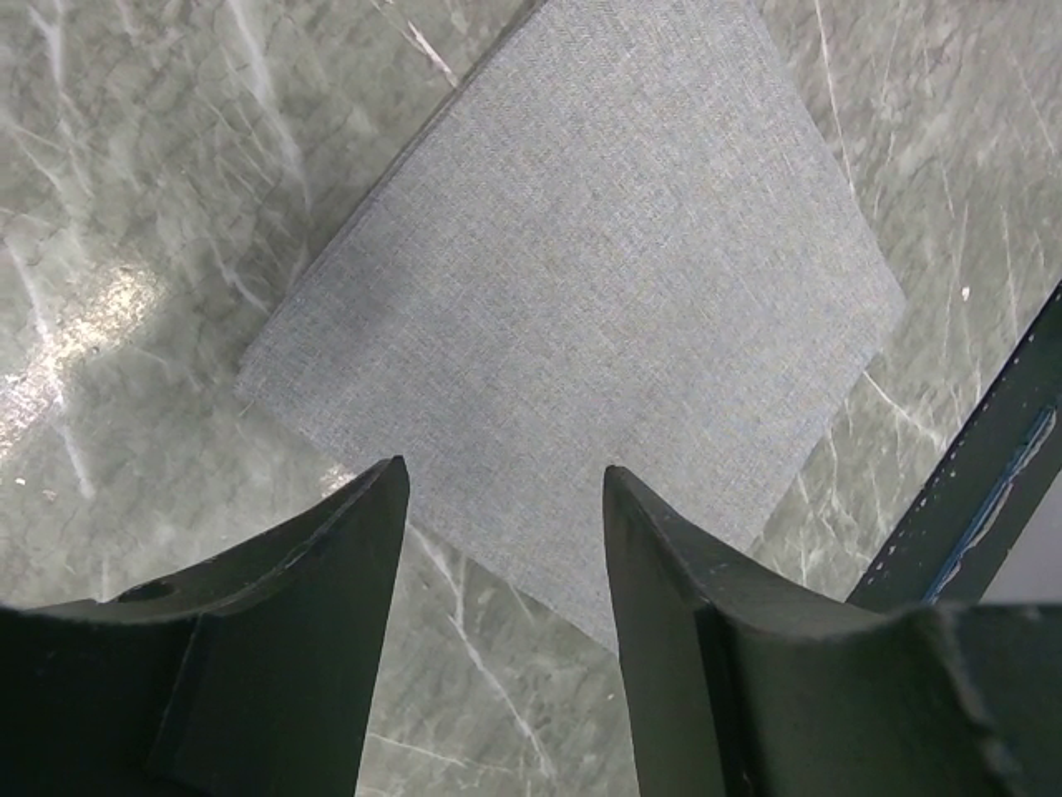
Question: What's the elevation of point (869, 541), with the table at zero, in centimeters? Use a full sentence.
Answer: Point (869, 541) is 0.0 centimeters above the table.

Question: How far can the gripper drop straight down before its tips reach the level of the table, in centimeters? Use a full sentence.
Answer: The tool tip's height over the table is 11.4 centimeters.

